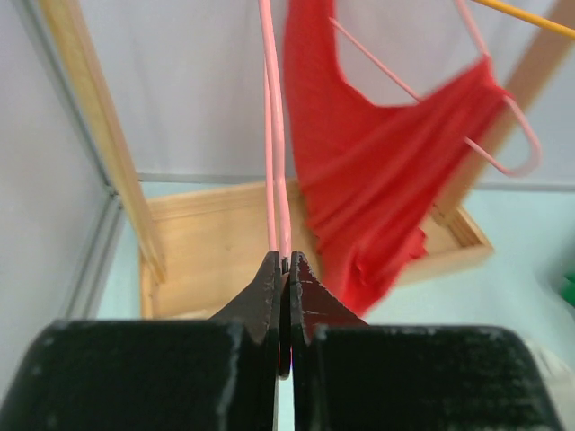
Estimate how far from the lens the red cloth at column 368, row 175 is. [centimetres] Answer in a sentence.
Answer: The red cloth at column 368, row 175 has a depth from the camera of 40.1 centimetres.
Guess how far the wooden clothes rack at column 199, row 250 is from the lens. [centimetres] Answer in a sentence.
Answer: The camera's distance to the wooden clothes rack at column 199, row 250 comes out to 59.3 centimetres.
